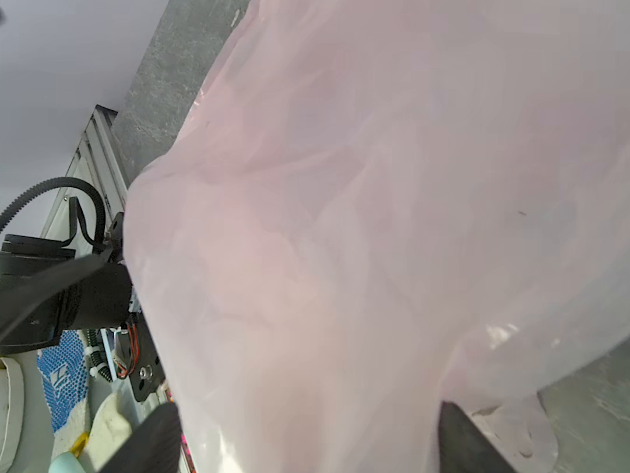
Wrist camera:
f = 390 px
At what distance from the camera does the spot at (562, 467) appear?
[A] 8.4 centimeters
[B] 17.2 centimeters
B
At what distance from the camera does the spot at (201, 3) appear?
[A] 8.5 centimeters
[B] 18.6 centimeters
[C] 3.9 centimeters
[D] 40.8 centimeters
D
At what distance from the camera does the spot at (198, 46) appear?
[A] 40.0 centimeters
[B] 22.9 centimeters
A
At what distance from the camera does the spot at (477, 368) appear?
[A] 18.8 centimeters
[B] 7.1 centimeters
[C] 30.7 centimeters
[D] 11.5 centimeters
A
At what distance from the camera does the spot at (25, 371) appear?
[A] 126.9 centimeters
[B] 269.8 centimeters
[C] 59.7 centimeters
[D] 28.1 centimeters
C
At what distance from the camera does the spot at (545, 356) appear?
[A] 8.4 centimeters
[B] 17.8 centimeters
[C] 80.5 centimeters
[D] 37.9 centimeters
B
